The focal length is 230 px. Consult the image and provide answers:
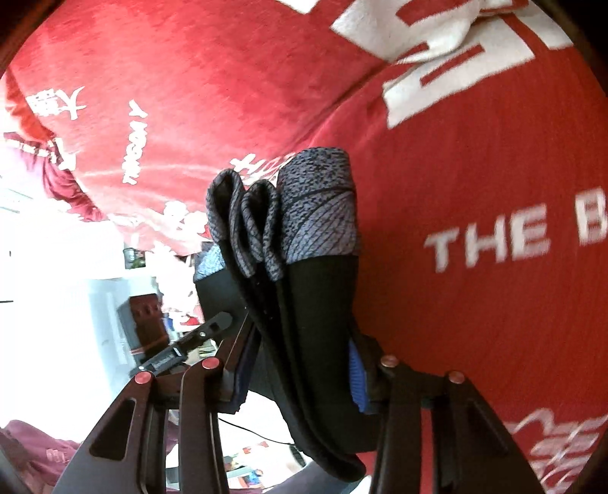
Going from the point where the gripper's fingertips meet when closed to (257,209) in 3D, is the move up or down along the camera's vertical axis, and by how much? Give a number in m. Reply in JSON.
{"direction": "up", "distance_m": 0.059}

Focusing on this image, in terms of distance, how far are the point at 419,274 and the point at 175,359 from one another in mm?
236

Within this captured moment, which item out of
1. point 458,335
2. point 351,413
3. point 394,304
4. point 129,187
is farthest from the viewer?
point 129,187

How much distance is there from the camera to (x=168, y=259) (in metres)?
1.253

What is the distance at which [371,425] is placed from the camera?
94mm

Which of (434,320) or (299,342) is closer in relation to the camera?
(299,342)

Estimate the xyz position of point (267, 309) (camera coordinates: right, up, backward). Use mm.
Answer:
(-14, -23, -105)

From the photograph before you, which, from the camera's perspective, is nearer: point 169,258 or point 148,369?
point 148,369

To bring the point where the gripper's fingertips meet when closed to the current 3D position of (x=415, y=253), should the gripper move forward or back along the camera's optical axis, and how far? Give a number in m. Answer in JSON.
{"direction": "forward", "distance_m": 0.030}

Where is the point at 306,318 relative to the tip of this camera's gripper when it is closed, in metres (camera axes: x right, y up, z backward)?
(0.002, 0.011, 0.032)

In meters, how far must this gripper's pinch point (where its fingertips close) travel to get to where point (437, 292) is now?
0.098

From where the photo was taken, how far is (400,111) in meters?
0.161

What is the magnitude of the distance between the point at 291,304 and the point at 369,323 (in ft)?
0.386

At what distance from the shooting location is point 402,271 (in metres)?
0.168

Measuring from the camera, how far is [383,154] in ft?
0.603

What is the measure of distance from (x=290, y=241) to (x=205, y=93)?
199mm

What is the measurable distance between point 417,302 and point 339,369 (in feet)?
0.310

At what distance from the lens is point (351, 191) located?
104mm

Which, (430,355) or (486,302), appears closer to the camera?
(486,302)

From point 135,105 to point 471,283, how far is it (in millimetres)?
386

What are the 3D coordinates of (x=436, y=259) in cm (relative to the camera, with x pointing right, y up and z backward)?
(9.7, -0.1, -14.4)

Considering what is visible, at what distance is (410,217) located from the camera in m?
0.163

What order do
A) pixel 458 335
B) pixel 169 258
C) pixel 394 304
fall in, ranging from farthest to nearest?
pixel 169 258 > pixel 394 304 > pixel 458 335

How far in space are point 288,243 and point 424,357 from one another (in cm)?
13.6

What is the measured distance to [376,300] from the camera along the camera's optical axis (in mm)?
189

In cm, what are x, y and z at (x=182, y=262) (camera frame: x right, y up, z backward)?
(-65.2, -1.9, -119.7)

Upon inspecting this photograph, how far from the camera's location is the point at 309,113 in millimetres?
211
